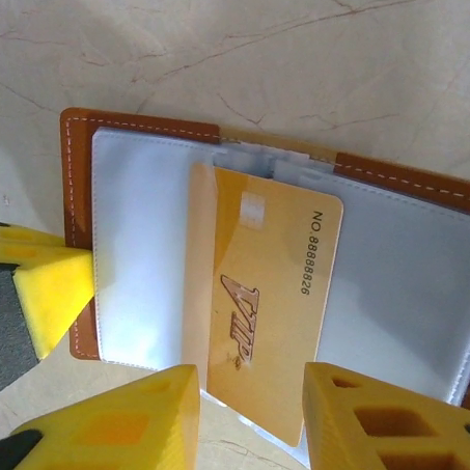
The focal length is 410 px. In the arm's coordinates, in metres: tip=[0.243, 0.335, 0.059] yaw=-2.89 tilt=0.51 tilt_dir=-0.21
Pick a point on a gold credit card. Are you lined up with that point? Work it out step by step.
Gold credit card: pixel (264, 304)
Going straight down, the gripper lands at: (298, 327)
Gap right in the image ≈ -0.011 m
Gap up in the image ≈ 0.005 m
Image right, in the arm's axes = (cos(yaw), sin(yaw)) = (cos(-2.89), sin(-2.89)) = (-0.969, -0.249)
Image up, in the arm's axes = (-sin(yaw), cos(yaw)) = (0.249, -0.969)
Move = gap right × image right + gap up × image up = -0.011 × (-0.969, -0.249) + 0.005 × (0.249, -0.969) = (0.012, -0.002) m
New position = tip + move = (0.243, 0.335) + (0.012, -0.002) = (0.255, 0.333) m
Length of the move = √(0.012² + (-0.002)²) = 0.012 m
Lined up (within 0.02 m)? 0.012 < 0.02, so yes
